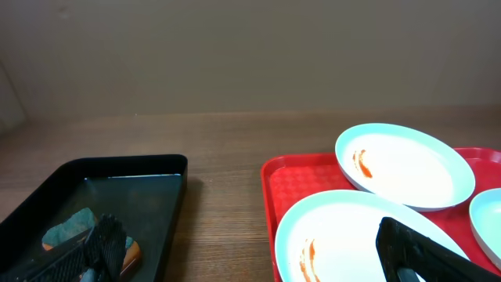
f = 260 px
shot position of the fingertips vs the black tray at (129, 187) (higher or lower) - lower
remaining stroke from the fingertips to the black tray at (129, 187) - 23.3 cm
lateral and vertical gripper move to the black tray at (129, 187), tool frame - left: 17.9 cm, down: 15.2 cm
